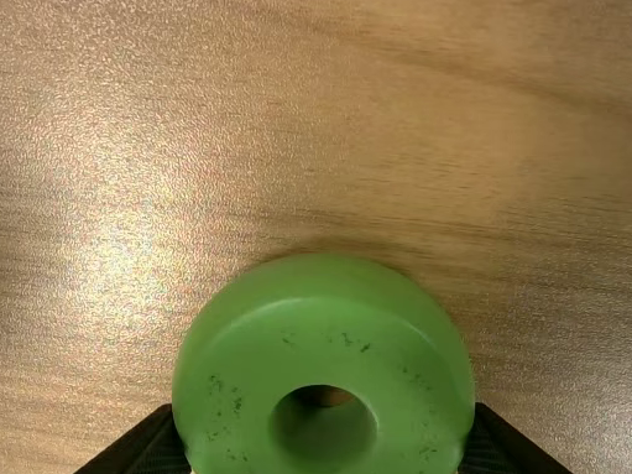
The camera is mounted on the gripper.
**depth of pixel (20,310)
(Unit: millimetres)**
Around 97 millimetres.

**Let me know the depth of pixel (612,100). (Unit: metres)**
Around 0.079 metres.

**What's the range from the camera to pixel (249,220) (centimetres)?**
Around 8.9 centimetres.

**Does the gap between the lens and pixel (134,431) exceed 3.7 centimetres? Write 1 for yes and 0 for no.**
1

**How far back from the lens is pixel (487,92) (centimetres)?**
Around 8.0 centimetres.

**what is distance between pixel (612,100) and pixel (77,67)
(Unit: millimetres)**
Around 91 millimetres.

